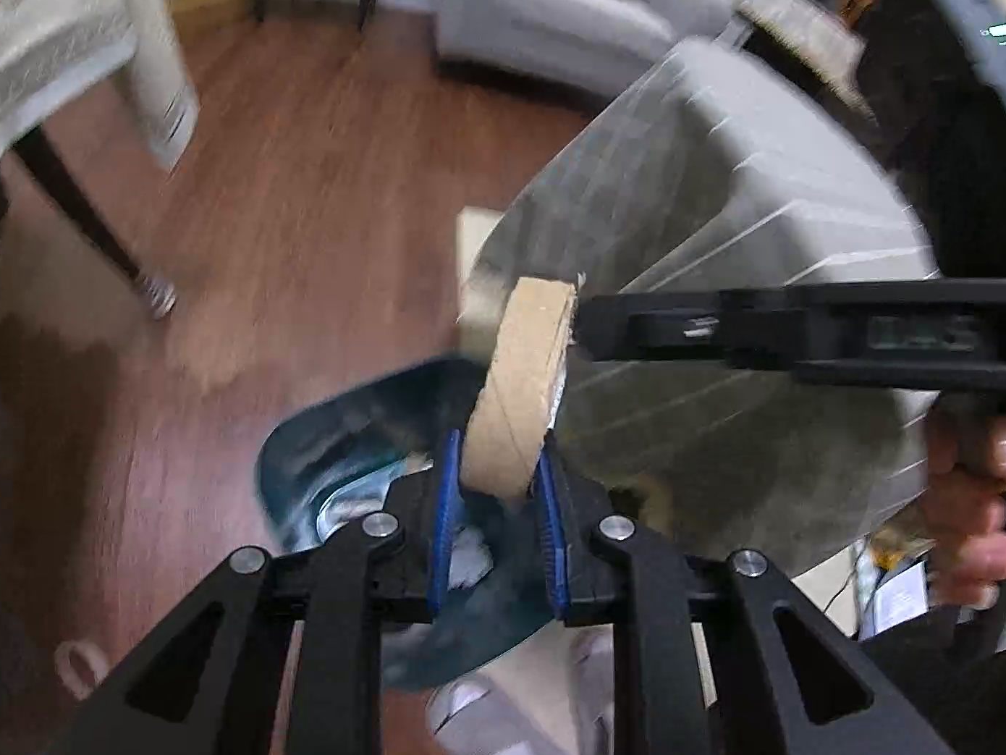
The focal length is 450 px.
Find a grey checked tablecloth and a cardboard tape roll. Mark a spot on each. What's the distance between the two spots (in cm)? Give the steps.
Grey checked tablecloth: pixel (732, 197), depth ≈ 19.9 cm
Cardboard tape roll: pixel (518, 389), depth ≈ 11.3 cm
Difference in the image plane ≈ 14.2 cm
Depth difference = 19.9 − 11.3 = 8.6 cm
Total distance = √(difference in the image plane² + depth difference²) = √(14.2² + 8.6²) = 16.6 cm
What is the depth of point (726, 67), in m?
0.306
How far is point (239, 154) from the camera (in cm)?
75.6
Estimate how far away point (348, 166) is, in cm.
82.2
